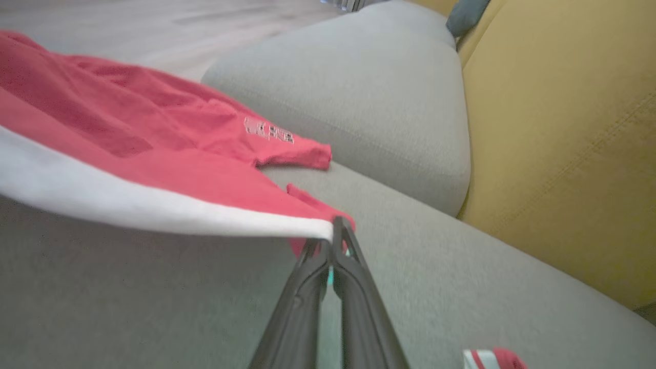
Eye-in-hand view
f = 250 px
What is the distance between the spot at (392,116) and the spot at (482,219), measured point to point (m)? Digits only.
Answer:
0.246
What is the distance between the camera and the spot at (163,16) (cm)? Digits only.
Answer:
150.4
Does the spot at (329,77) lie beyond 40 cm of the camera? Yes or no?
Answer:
Yes
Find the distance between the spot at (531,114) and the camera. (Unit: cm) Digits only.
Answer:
42.9
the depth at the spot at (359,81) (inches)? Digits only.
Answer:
20.3
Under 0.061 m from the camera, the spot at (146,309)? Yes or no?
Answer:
No
